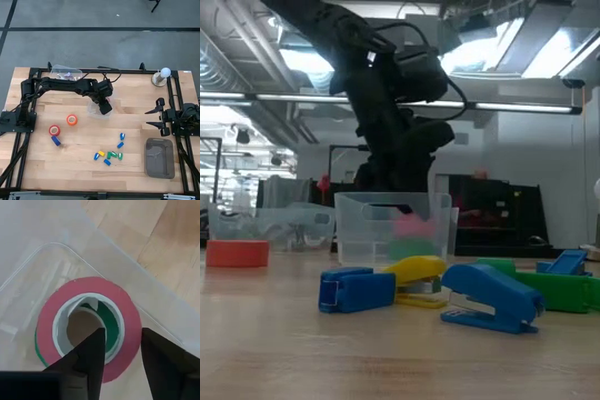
1. What's the tool-frame vertical offset between the gripper's line and the red tape roll at (64, 307)?
Up: 16 mm
2. need to line the fingers up with the red tape roll at (64, 307), which way, left or right?
Left
